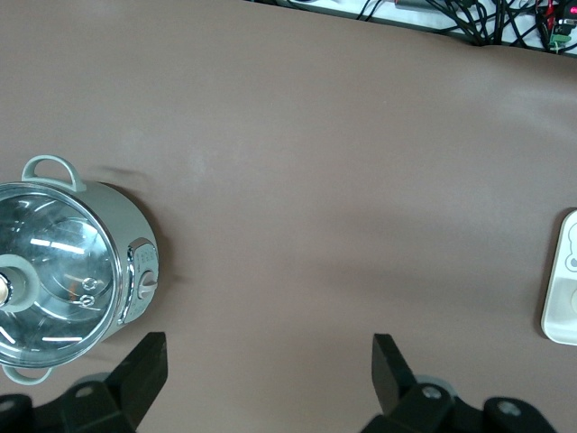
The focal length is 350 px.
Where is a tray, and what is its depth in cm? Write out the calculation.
Pixel: (563, 299)
Edges: (558, 232), (558, 343)
Size in the image = 343 - 232 = 111 px
True size ~ 18.0 cm
Depth = focal length * true size / size in the image = 350 * 18.0 / 111 = 56.8 cm
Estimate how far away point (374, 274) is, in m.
0.567
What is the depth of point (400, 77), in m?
0.540
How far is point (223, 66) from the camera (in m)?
0.543
